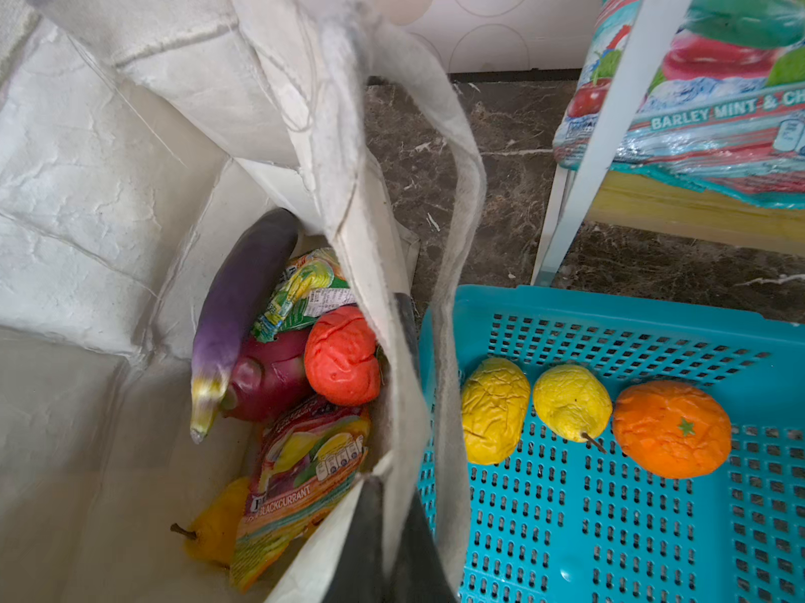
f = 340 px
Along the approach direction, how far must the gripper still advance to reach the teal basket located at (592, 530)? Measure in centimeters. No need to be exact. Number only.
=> 10
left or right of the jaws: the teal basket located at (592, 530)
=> right
